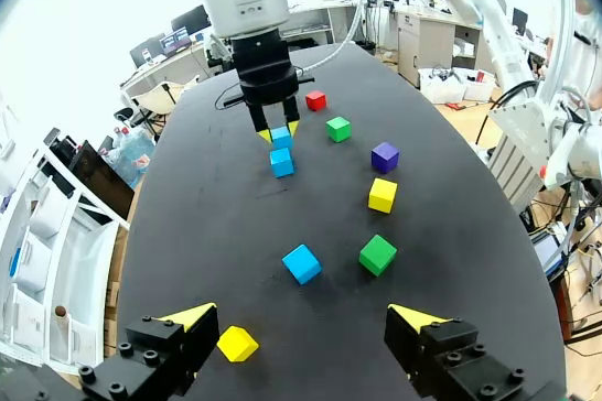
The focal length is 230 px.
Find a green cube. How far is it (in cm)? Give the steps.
Position in the image: (376, 256)
Endpoints: (366, 267), (387, 243)
Size in the image = sqrt((387 - 366)**2 + (267 - 243)**2) = 32 px
Physical size ~ 3.6 cm
Distance = focal length * physical size / size in the image = 230 * 3.6 / 32 = 25.9 cm
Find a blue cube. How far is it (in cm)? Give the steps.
Position in the image: (303, 264)
Endpoints: (292, 251), (312, 277)
Size in the image = sqrt((312 - 292)**2 + (277 - 251)**2) = 33 px
Physical size ~ 3.6 cm
Distance = focal length * physical size / size in the image = 230 * 3.6 / 33 = 25.1 cm
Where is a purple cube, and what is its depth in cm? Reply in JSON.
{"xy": [384, 156], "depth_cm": 30.8}
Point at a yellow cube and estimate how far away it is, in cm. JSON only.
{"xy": [382, 196], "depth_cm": 27.7}
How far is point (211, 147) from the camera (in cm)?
45.6
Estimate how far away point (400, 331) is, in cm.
8.7
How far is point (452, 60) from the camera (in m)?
1.45
